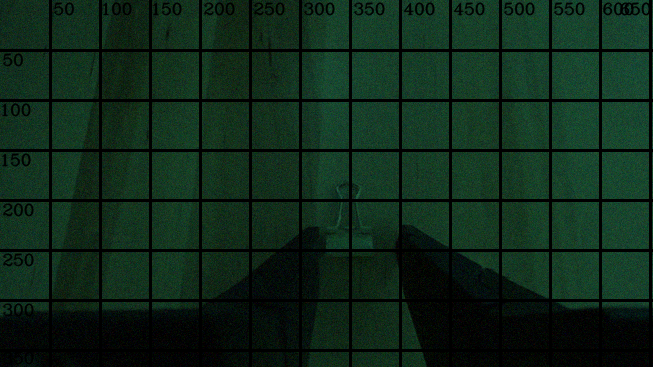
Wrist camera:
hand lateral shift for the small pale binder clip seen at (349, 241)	left by 0.5 cm
